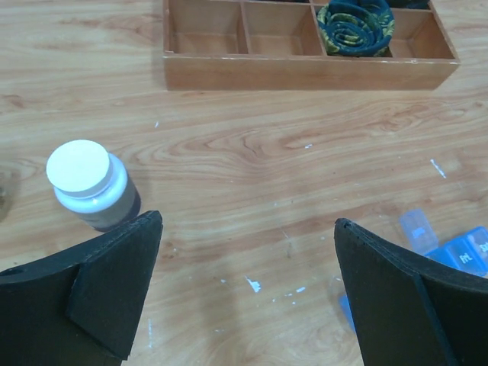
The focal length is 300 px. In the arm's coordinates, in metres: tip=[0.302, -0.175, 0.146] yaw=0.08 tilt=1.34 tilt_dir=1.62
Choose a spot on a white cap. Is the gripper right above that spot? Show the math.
White cap: at (78, 168)
Where the gripper would land: (229, 271)
Gap right in the image ≈ -0.107 m
Gap up in the image ≈ 0.044 m
Image right, in the arm's axes = (cos(yaw), sin(yaw)) = (cos(0.08), sin(0.08)) = (0.997, 0.080)
Image up, in the arm's axes = (-sin(yaw), cos(yaw)) = (-0.080, 0.997)
Move = gap right * image right + gap up * image up = -0.107 * (0.997, 0.080) + 0.044 * (-0.080, 0.997) = (-0.110, 0.035) m
Target = tip + move = (0.302, -0.175) + (-0.110, 0.035) = (0.192, -0.140) m
Length of the move = sqrt((-0.110)^2 + 0.035^2) = 0.115 m
Lined up (within 0.02 m)? 0.115 >= 0.02, so no
